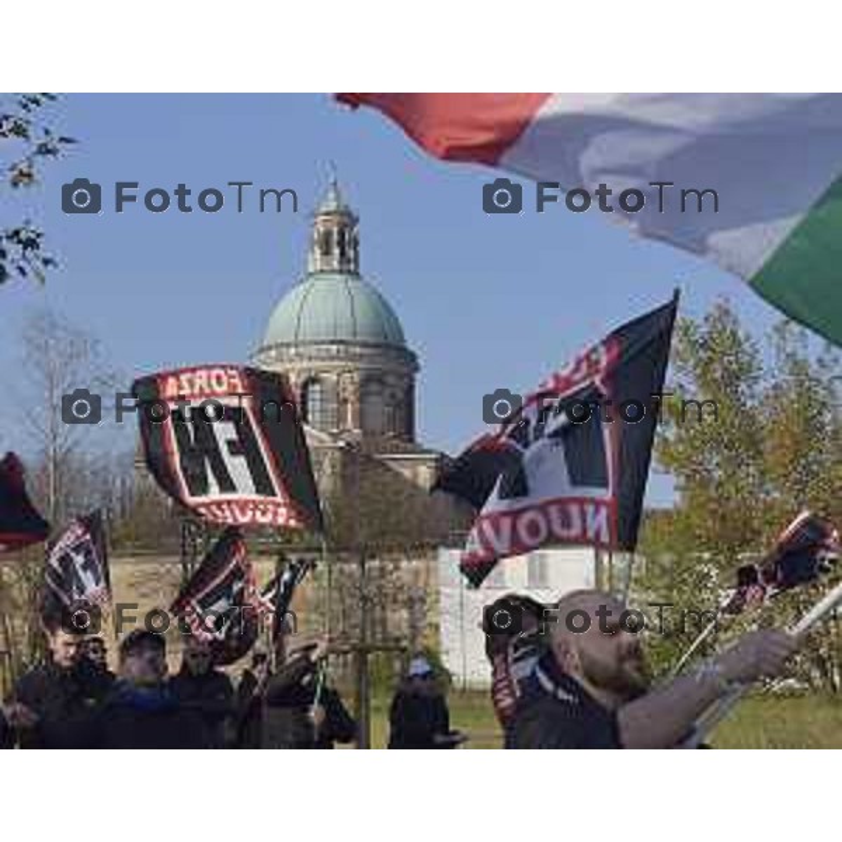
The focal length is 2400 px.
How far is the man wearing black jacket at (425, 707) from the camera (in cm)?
918.0
